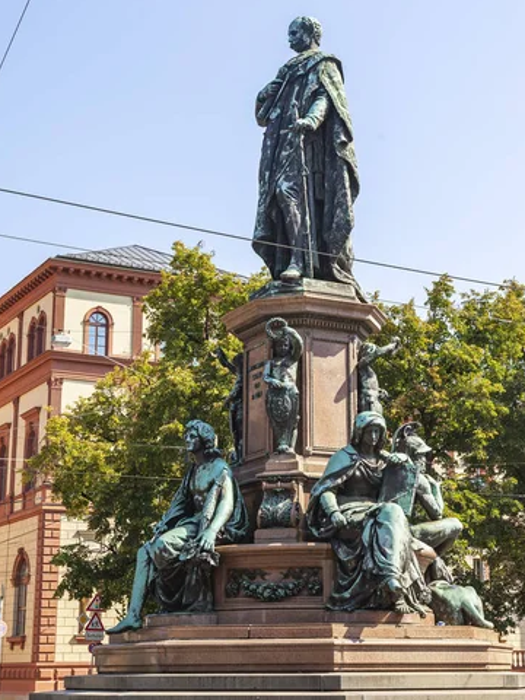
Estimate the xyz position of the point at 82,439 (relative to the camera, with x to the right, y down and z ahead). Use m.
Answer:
(-4.46, 2.22, 29.09)

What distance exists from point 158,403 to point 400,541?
16041 mm

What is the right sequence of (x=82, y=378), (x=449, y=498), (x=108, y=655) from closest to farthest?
1. (x=108, y=655)
2. (x=449, y=498)
3. (x=82, y=378)

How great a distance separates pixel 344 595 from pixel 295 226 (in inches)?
197

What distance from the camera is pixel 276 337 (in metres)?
13.6

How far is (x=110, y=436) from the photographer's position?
1151 inches

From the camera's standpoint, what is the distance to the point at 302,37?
15890mm

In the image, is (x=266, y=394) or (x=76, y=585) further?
(x=76, y=585)

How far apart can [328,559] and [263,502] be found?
1.15 metres

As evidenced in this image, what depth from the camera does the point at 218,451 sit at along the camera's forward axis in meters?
13.3

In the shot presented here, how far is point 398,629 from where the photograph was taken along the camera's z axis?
11420 mm

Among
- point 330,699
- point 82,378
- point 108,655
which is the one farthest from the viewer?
point 82,378

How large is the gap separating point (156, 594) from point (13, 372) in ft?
123

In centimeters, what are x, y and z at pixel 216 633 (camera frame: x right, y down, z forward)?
(-46, 282, 1161)

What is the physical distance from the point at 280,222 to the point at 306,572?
4914mm

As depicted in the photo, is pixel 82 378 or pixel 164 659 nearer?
pixel 164 659

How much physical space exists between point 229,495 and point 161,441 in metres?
14.5

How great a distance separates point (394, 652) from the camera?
11114 mm

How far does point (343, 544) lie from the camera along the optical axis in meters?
12.3

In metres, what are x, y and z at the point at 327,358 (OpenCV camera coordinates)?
(0.77, 0.10, 13.97)

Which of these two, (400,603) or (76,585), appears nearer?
(400,603)

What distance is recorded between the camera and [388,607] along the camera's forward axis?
38.3 feet

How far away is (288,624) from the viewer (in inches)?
463
